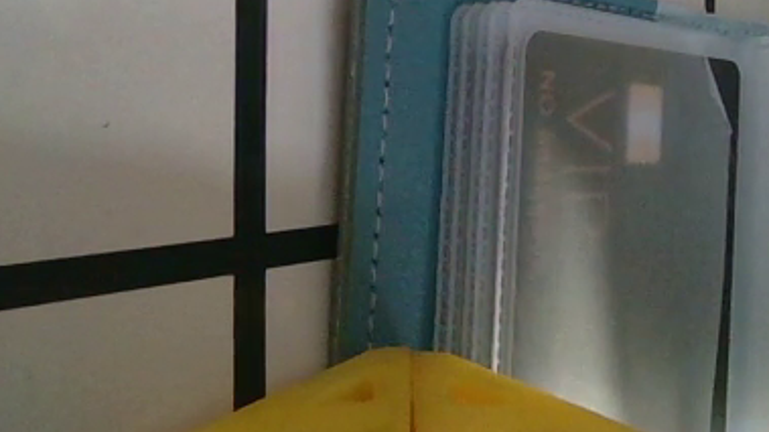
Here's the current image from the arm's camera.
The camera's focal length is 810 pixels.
Question: How do I reposition the tool tip sideways and up or down so it's aimed at the card holder seen at x=398, y=157? [inches] Round it.
Answer: left by 0 inches / up by 1 inch

